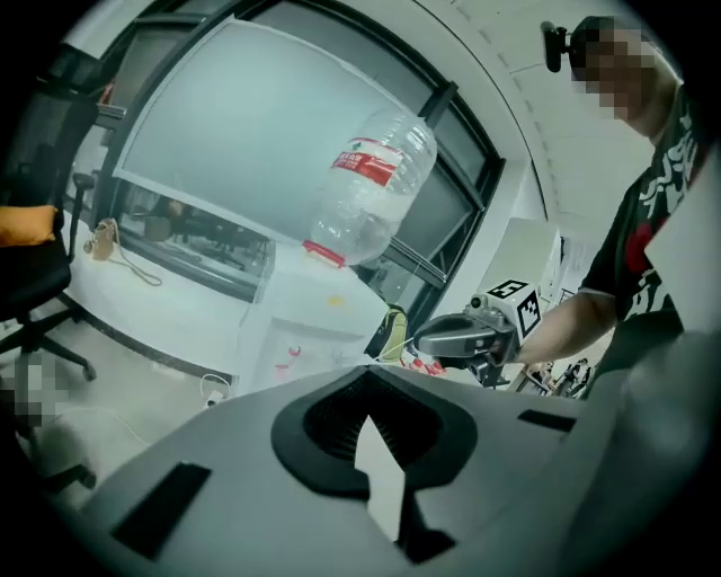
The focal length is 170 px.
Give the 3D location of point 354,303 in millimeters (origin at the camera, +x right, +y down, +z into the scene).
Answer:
(-15, 37, 383)

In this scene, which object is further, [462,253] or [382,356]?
[462,253]

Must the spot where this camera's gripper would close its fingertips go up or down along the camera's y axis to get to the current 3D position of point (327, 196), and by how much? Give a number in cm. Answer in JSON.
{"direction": "up", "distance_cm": 27.0}

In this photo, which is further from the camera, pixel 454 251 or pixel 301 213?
pixel 454 251

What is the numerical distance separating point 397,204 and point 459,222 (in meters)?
1.310

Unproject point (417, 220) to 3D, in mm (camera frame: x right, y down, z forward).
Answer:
(440, -524, 1237)

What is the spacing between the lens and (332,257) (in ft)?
1.300

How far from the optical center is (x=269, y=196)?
79.5 cm

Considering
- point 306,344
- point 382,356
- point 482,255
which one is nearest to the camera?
point 306,344

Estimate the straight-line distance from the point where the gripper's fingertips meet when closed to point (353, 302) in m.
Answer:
0.272

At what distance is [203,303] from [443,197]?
1714mm

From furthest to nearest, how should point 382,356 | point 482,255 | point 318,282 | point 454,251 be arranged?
point 454,251 > point 482,255 > point 382,356 > point 318,282

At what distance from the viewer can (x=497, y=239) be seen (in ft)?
3.685

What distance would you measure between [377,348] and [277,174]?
45.81 inches

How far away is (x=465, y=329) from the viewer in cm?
20.4

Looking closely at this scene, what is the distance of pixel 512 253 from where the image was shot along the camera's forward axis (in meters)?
1.006

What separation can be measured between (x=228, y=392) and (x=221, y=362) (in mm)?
173

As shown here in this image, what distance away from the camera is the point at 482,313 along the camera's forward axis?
0.219 meters

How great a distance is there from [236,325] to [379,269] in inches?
42.34

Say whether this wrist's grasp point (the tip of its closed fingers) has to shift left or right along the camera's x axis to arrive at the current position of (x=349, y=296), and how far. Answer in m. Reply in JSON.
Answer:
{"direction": "left", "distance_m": 0.032}

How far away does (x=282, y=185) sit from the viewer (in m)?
0.797

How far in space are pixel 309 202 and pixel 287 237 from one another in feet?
0.771

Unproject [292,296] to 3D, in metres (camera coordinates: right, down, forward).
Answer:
(-0.133, 0.018, 0.319)

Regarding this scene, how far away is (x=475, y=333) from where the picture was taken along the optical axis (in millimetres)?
192

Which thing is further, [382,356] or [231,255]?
[382,356]

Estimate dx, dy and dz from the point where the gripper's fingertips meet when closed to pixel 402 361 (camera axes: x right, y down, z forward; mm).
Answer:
(280, 454, 987)

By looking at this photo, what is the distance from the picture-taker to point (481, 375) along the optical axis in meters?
0.204
